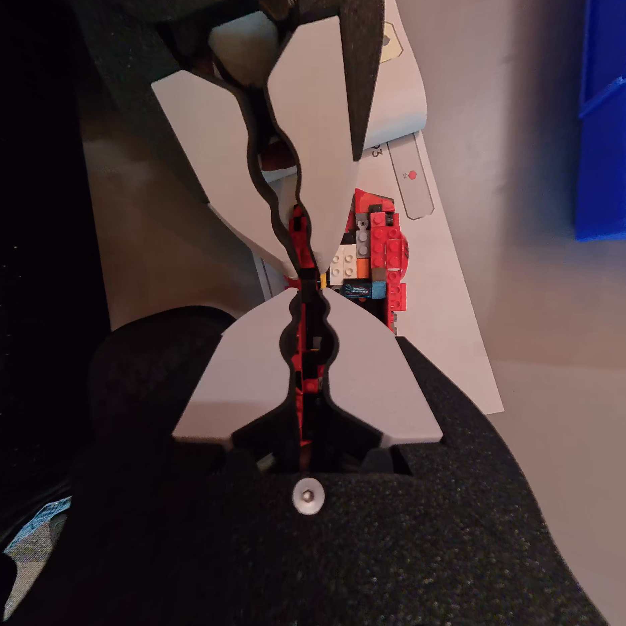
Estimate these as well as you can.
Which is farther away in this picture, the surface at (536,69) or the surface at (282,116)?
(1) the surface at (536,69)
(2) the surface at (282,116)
1
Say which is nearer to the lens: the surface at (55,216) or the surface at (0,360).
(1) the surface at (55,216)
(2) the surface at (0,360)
2
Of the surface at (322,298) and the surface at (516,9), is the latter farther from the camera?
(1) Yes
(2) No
1
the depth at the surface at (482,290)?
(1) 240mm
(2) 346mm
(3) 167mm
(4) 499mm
3
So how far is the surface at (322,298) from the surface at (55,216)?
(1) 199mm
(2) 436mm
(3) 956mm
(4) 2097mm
1
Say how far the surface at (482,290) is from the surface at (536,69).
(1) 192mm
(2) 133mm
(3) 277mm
2
